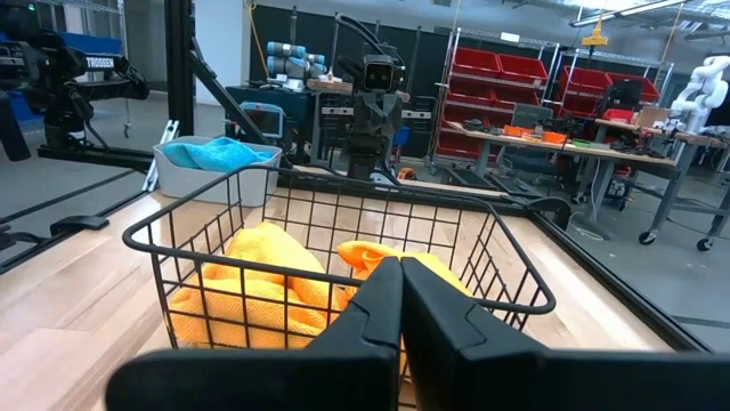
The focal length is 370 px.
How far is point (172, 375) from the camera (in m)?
0.035
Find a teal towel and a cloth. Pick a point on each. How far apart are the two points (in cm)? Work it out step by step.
Teal towel: at (224, 154), depth ≈ 59.6 cm
Cloth: at (262, 244), depth ≈ 31.3 cm
Difference across the image ≈ 18.4 cm
Depth difference = 59.6 - 31.3 = 28.3 cm
Total distance = √(difference across the image² + depth difference²) = √(18.4² + 28.3²) = 33.8 cm
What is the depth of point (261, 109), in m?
2.546
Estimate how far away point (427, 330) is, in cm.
7.4
